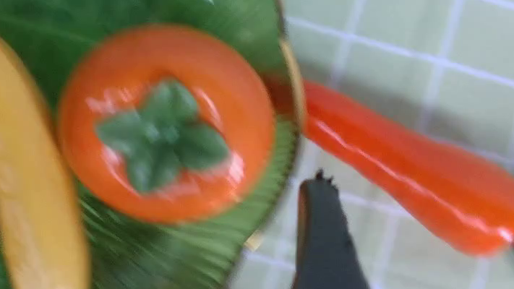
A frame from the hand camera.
Question: How far away does the persimmon at (165, 110) sit from the point where this was shot? (in cm) Digits only.
Answer: 23.2

Question: Find the true width of the persimmon at (165, 110). (in cm) Digits only.
Answer: 7.8

Question: So how far away from us is the carrot at (460, 195) in this picture? (in cm) Digits only.
Answer: 25.9

